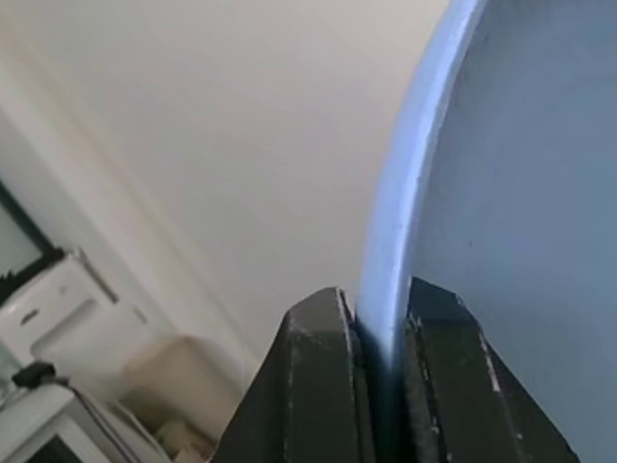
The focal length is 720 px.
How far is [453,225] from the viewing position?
11.3 centimetres

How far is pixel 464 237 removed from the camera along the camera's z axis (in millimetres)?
115

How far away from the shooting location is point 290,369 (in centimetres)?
7.1

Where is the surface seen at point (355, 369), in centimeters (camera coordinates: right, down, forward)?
(0.5, 1.4, 7.3)

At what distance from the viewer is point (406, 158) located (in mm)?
82

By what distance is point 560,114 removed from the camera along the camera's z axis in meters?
0.133

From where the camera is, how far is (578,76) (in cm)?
13.6

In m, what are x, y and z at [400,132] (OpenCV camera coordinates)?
(0.011, -0.012, 0.086)

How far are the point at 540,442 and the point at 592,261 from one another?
0.079 meters

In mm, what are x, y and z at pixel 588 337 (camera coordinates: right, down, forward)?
(53, 20, 136)

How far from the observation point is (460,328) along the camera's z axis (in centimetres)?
7.7

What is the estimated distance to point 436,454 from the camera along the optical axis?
0.065 m

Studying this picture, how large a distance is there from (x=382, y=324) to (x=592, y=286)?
0.246ft

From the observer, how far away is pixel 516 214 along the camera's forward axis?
4.88 inches

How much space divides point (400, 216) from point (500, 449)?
0.088 feet
